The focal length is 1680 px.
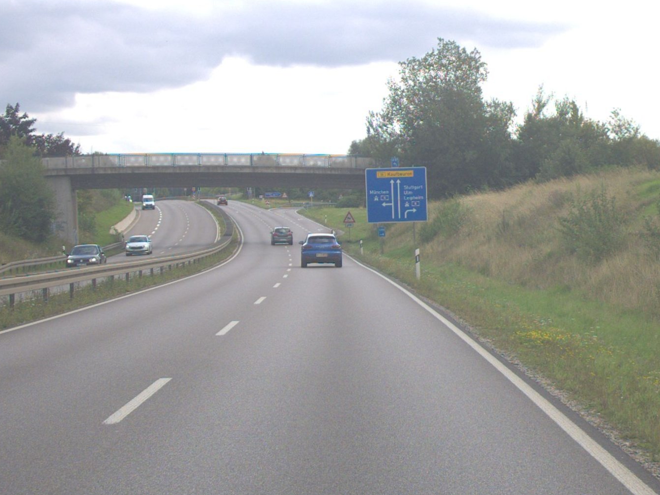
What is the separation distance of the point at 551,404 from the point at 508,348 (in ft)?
26.5

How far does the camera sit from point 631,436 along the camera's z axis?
13.0 meters

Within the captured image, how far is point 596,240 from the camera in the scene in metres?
49.9

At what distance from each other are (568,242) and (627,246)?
12.0 m

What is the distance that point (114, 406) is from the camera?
14.9m

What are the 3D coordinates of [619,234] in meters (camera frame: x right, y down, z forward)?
(7.39, -0.33, 42.74)

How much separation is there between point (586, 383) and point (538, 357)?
152 inches

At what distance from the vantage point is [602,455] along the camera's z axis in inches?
457

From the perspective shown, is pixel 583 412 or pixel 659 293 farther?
pixel 659 293

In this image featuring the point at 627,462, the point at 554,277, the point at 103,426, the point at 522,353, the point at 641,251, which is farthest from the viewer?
the point at 554,277

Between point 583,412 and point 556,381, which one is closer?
point 583,412

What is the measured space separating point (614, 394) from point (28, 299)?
792 inches

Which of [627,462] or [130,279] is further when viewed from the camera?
[130,279]

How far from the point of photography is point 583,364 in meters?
19.6

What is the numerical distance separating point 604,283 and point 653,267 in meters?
2.90

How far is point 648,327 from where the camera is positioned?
27.9 meters

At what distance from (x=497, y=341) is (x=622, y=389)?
7.61 metres

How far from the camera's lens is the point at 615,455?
11.6 metres

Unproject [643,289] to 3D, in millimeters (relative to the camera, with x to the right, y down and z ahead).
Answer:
(6628, 886, 35471)

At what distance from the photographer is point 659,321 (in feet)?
97.5

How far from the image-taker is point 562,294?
40.2 meters

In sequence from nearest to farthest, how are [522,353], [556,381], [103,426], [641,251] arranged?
[103,426] < [556,381] < [522,353] < [641,251]

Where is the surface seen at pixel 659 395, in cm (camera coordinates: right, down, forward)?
(326, 145, 1656)
